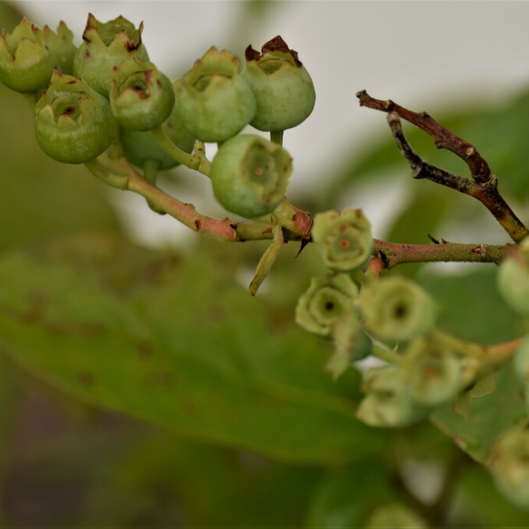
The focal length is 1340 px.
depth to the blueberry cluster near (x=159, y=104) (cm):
15
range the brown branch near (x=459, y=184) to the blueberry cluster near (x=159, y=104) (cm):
4
